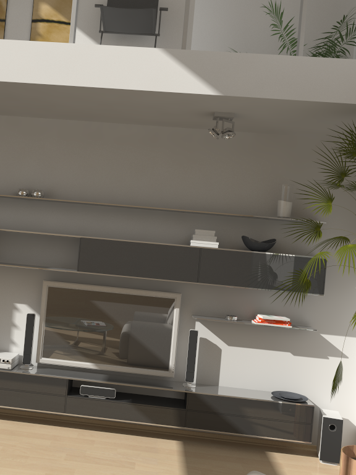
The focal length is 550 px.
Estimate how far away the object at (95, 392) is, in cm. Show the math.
Edges: (79, 390), (115, 394)
True size ≈ 30.7 cm
Apparent size = √((115 − 79)² + (394 − 390)²) = 36 px
Depth = focal length × true size / apparent size = 550 × 30.7 / 36 = 469.0 cm
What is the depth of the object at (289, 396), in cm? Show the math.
Edges: (279, 395), (301, 397)
True size ≈ 18.5 cm
Apparent size = √((301 − 279)² + (397 − 395)²) = 22 px
Depth = focal length × true size / apparent size = 550 × 18.5 / 22 = 462.5 cm
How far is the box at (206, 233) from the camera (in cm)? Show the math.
Edges: (194, 232), (215, 233)
True size ≈ 17.5 cm
Apparent size = √((215 − 194)² + (233 − 232)²) = 21 px
Depth = focal length × true size / apparent size = 550 × 17.5 / 21 = 458.3 cm
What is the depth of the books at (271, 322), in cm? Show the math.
Edges: (251, 319), (291, 325)
True size ≈ 33.8 cm
Apparent size = √((291 − 251)² + (325 − 319)²) = 40 px
Depth = focal length × true size / apparent size = 550 × 33.8 / 40 = 464.8 cm
